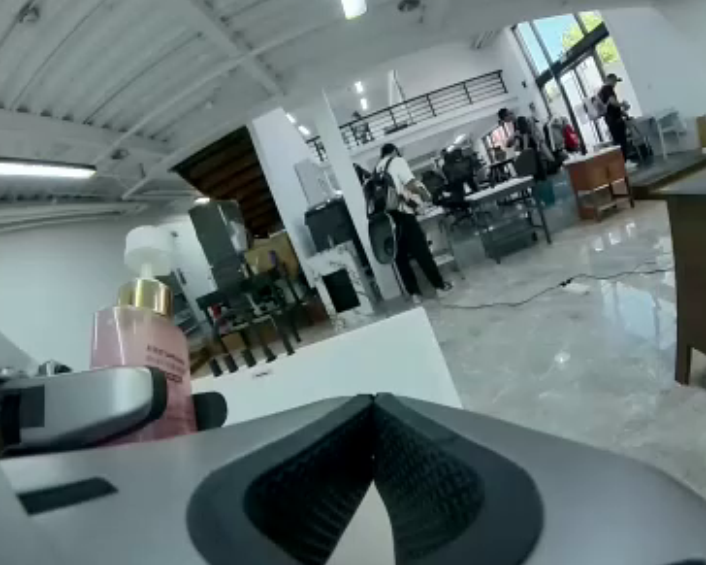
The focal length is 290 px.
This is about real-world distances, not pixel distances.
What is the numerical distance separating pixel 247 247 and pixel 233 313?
1022 millimetres

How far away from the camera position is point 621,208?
107.13 inches

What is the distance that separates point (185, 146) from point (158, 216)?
7.340 feet

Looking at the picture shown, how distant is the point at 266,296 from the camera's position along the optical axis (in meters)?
3.630

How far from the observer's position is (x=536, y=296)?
1.941m

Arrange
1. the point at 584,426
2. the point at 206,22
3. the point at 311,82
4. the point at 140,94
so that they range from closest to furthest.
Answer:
the point at 584,426 → the point at 206,22 → the point at 140,94 → the point at 311,82

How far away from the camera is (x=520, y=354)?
4.742 ft

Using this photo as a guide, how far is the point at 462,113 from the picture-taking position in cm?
500.7

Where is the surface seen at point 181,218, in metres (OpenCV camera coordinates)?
(-3.228, -1.133, 4.964)

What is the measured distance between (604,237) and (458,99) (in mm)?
4311

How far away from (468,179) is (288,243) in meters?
2.723

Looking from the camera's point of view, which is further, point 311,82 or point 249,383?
point 311,82

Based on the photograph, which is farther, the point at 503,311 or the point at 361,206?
the point at 361,206

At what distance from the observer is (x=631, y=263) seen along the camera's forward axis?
1.651m

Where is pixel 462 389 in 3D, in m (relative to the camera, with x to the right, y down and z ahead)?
(0.558, 0.562, 1.419)

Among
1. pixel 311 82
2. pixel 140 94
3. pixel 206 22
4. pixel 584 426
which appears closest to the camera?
pixel 584 426

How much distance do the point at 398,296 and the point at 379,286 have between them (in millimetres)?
254

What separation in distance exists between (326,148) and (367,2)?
158.1 cm

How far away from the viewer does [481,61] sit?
4714mm

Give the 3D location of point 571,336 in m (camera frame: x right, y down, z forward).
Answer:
(1.186, 0.326, 1.356)

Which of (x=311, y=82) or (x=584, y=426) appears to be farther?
(x=311, y=82)

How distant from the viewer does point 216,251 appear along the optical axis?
12.790 feet

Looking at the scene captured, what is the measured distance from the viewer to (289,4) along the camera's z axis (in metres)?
1.800
